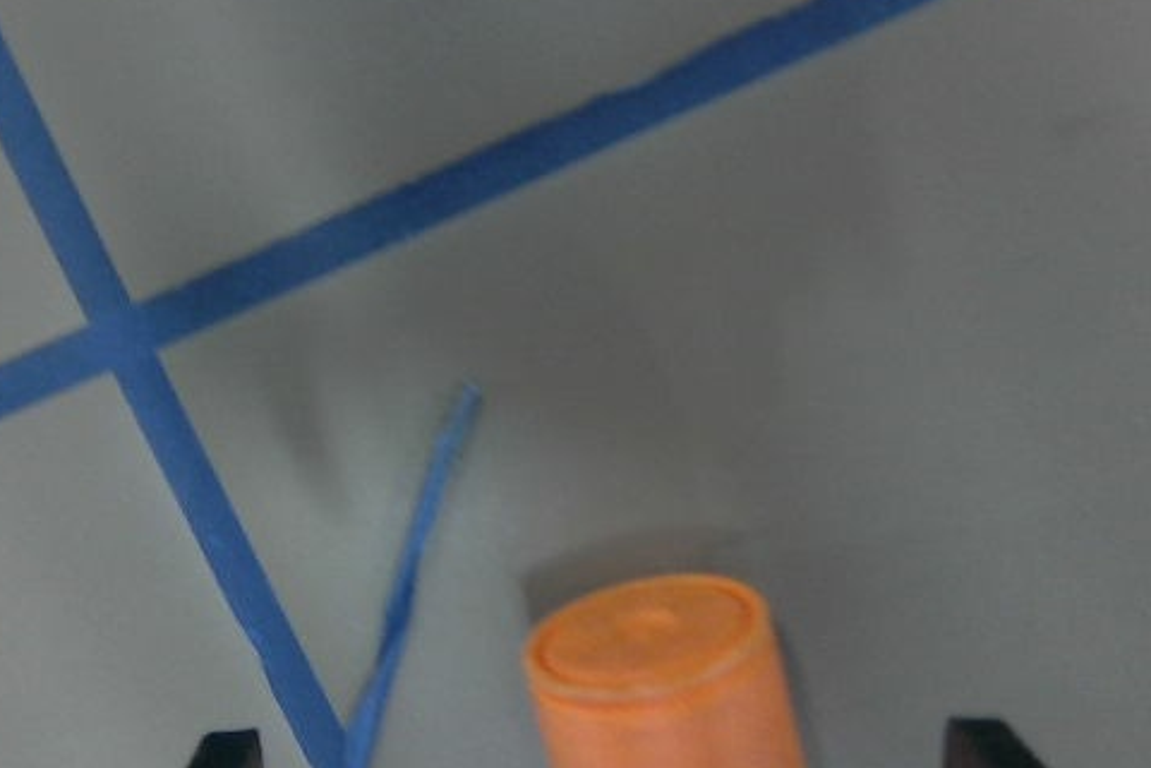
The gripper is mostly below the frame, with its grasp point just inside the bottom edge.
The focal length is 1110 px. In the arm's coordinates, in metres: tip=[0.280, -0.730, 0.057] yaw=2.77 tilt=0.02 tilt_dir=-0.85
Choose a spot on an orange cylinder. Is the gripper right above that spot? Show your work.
Orange cylinder: pixel (682, 754)
Going straight down, the gripper lands at: (585, 669)
Offset right in the picture ≈ 0.015 m
Offset up in the picture ≈ -0.012 m
Picture right, in the arm's axes = (cos(yaw), sin(yaw)) = (cos(2.77), sin(2.77)) = (-0.932, 0.363)
Picture up, in the arm's axes = (-sin(yaw), cos(yaw)) = (-0.363, -0.932)
Move = offset right × picture right + offset up × picture up = 0.015 × (-0.932, 0.363) + (-0.012) × (-0.363, -0.932) = (-0.010, 0.017) m
Goal = tip + move = (0.280, -0.730) + (-0.010, 0.017) = (0.270, -0.713) m
Length of the move = √((-0.010)² + 0.017²) = 0.01972 m
Lined up (within 0.02 m)? 0.01972 < 0.02, so yes
